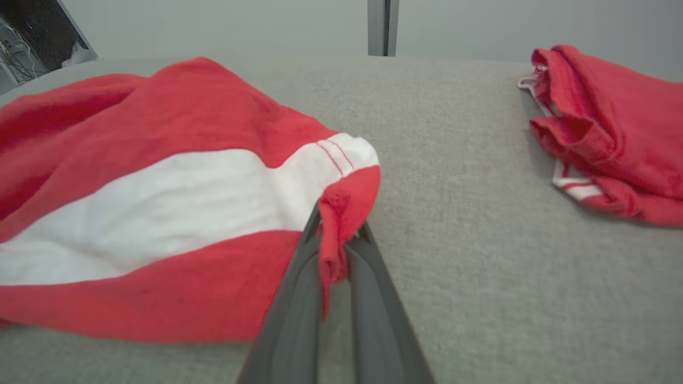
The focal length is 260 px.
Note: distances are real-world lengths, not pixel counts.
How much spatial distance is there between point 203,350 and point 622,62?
76.5cm

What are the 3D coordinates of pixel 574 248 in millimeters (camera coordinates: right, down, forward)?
(120, 31, 129)

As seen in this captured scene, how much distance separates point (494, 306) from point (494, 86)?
0.714 feet

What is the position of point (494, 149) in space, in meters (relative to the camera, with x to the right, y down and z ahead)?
(0.108, -0.027, 0.181)

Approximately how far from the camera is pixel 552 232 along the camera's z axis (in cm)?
13.5

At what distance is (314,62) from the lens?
324 millimetres

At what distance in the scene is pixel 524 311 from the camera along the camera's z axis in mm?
112

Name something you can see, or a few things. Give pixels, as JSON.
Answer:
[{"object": "garment", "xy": [160, 186]}]

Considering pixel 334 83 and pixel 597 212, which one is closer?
pixel 597 212

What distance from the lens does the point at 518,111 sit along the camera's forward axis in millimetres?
213

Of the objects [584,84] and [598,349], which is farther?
[584,84]

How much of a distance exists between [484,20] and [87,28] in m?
1.17

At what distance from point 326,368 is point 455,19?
24.69 inches

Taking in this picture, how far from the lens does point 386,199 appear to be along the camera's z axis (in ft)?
0.52

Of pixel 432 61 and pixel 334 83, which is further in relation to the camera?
pixel 432 61

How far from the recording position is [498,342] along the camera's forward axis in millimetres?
106

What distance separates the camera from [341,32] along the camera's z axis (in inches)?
23.55

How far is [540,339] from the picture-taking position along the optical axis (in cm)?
10.5
